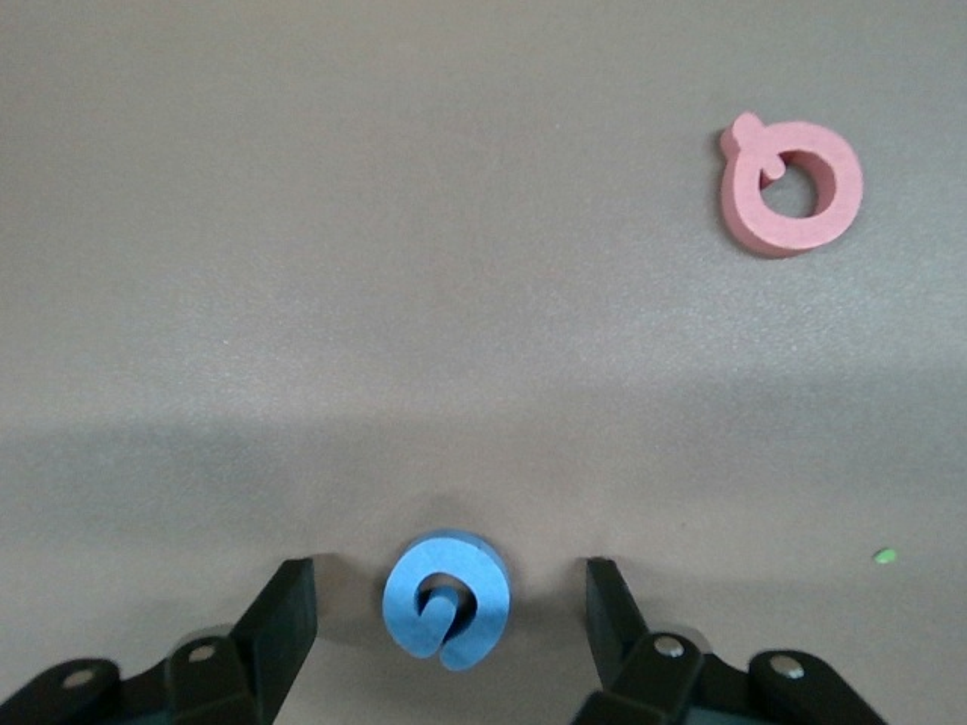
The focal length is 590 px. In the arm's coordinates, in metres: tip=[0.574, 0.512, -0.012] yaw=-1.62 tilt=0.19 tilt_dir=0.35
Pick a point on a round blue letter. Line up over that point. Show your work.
Round blue letter: at (447, 597)
Spot straight below the gripper: (448, 577)
Offset right in the picture ≈ 0.003 m
Offset up in the picture ≈ 0.000 m
Picture right, in the arm's axes = (cos(yaw), sin(yaw)) = (cos(-1.62), sin(-1.62)) = (-0.049, -0.999)
Picture up, in the arm's axes = (-sin(yaw), cos(yaw)) = (0.999, -0.049)
Move = offset right × picture right + offset up × picture up = 0.003 × (-0.049, -0.999) + 0.000 × (0.999, -0.049) = (0.000, -0.003) m
Target = tip + move = (0.574, 0.512) + (0.000, -0.003) = (0.574, 0.509) m
Distance to move = √(0.000² + (-0.003)²) = 0.003 m
Lined up already (within 0.02 m)? 0.003 < 0.02, so yes
